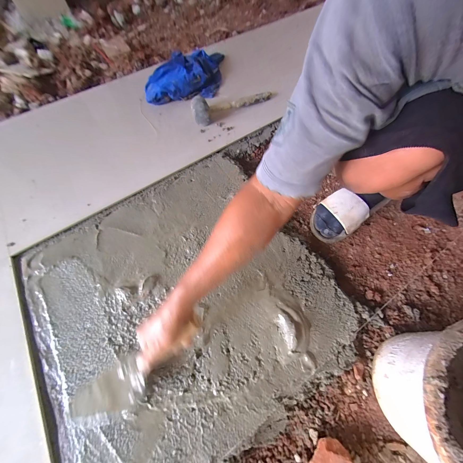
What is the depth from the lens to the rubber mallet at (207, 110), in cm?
70.1
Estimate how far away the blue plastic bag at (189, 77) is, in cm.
79.2
